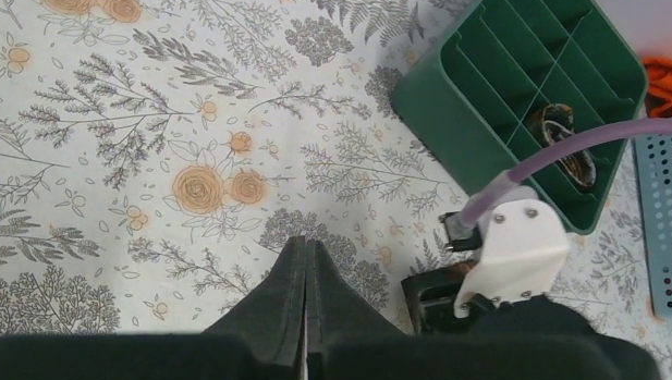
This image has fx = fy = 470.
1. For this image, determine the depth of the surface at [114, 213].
~32.4 centimetres
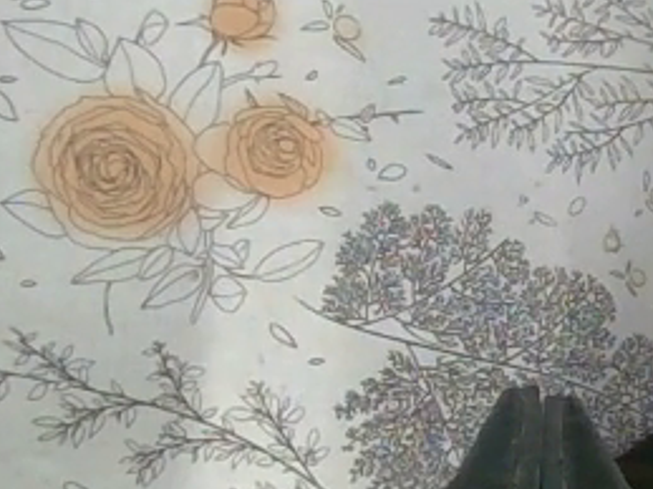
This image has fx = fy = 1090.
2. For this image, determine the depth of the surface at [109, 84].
~29.8 centimetres
